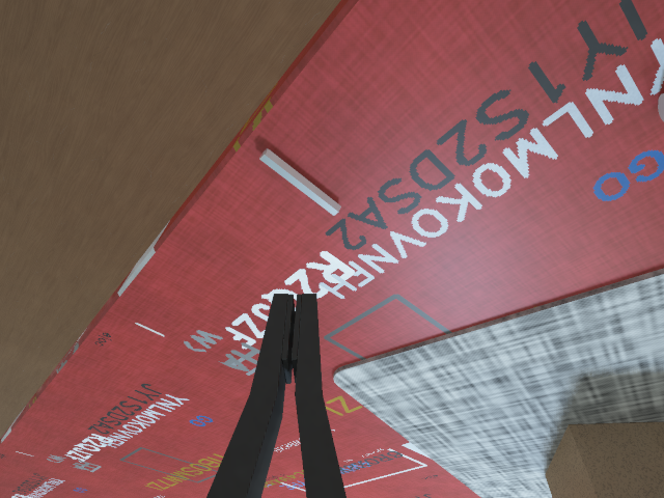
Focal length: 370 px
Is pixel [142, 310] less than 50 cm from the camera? yes
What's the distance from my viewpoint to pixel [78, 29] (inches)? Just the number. 32.9
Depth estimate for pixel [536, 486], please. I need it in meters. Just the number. 0.368
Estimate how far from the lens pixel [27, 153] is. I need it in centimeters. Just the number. 105.9
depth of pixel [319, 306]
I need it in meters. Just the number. 0.202
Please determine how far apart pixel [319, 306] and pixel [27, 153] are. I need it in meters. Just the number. 1.257
